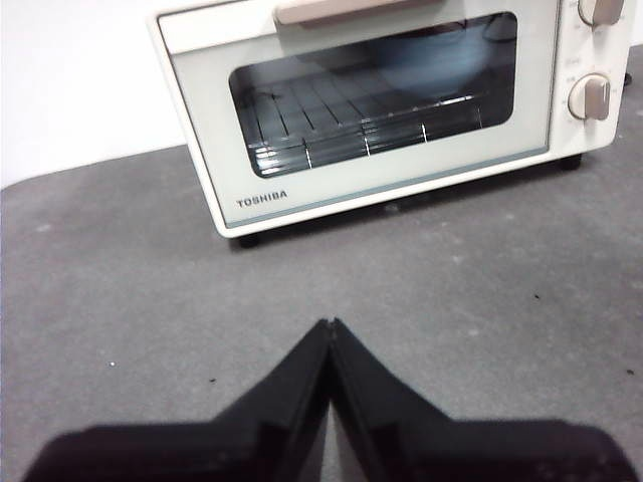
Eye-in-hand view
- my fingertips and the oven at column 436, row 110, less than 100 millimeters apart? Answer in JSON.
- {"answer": false}
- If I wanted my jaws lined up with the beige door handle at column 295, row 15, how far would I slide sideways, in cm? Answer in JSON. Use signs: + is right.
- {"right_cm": -2.2}
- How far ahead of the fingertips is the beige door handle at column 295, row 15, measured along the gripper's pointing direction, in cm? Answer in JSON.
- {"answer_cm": 21.4}
